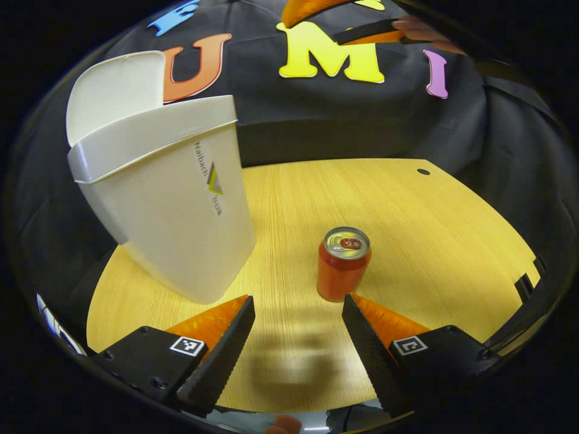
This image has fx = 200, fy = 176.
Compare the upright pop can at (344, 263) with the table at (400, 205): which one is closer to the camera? the upright pop can
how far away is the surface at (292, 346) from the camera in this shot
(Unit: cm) around 18.5 cm
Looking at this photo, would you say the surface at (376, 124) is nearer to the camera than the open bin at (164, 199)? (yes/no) no
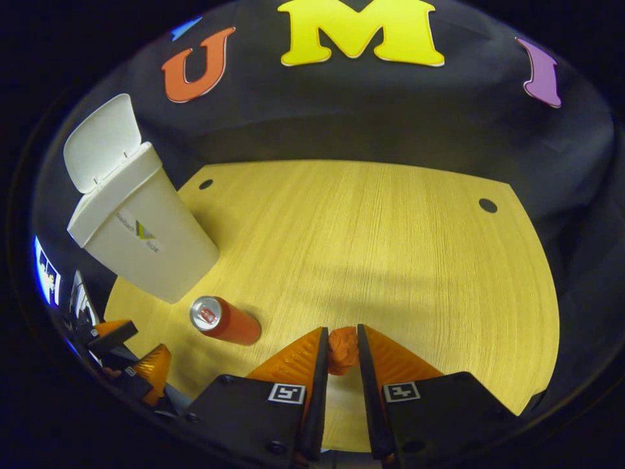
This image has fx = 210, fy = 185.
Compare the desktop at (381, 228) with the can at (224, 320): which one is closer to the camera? the can
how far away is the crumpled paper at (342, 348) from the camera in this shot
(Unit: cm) around 11.8 cm
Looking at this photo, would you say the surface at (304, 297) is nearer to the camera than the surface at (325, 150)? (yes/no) yes
